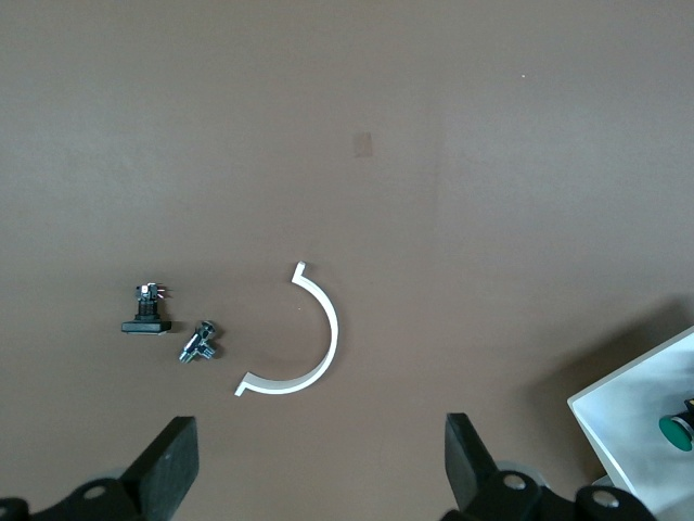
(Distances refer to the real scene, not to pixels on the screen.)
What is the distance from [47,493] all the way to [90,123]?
1.678 ft

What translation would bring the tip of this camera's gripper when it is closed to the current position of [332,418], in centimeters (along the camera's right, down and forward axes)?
(-1.4, 14.7, 41.0)

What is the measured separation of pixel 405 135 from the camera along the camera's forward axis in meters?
0.523

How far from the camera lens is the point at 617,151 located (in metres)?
0.527

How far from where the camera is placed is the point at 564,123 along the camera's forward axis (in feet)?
1.713

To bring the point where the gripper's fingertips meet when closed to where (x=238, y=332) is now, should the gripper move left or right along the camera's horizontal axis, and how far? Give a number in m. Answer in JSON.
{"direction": "left", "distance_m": 0.139}

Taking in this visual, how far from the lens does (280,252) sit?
54.2cm

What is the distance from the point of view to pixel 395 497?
59.2cm

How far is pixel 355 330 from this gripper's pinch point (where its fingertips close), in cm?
39.4

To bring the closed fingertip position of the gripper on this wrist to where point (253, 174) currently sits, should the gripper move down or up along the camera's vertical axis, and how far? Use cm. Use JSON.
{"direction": "up", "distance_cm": 17.7}

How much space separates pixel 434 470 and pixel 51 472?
0.535m

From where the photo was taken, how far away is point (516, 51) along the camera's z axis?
0.510m

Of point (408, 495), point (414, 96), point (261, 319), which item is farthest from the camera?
point (408, 495)

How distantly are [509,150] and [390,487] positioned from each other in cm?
48.4

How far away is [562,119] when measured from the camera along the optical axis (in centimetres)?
52.1

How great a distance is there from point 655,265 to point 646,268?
0.012 m

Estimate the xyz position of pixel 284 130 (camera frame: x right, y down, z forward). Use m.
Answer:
(-0.082, -0.167, 0.521)

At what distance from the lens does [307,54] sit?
0.508m

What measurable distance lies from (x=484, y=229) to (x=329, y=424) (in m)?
0.335

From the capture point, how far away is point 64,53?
0.506 m

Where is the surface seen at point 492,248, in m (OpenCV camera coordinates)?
(0.184, -0.022, 0.543)

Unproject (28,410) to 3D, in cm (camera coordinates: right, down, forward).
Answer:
(-43.9, 19.9, 56.9)

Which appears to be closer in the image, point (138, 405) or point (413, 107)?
point (413, 107)

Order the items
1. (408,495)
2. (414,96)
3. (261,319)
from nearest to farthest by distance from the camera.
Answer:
(414,96)
(261,319)
(408,495)

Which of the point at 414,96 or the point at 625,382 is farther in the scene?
the point at 625,382

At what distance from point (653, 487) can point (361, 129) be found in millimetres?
605
